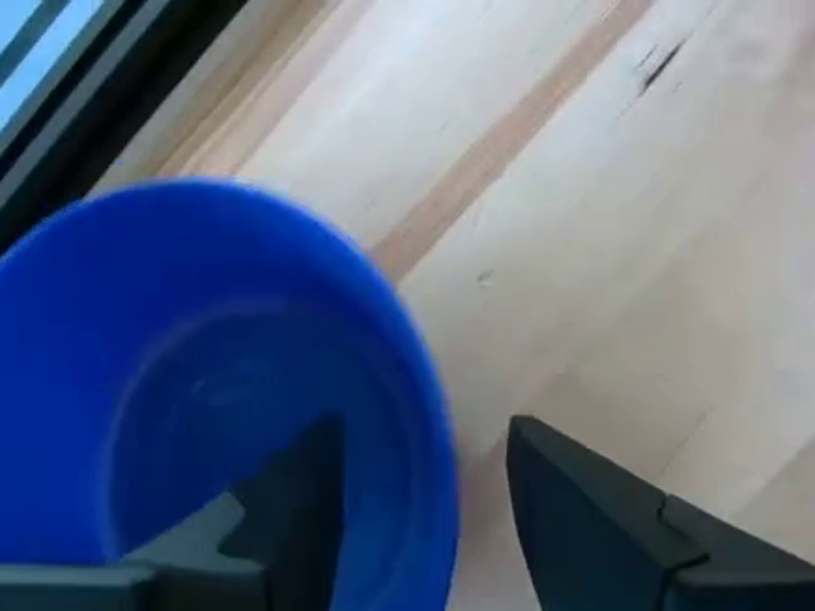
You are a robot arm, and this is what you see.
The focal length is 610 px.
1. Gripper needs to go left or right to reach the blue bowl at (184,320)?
Left
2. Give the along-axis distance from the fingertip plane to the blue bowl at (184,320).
Roughly 5.2 centimeters
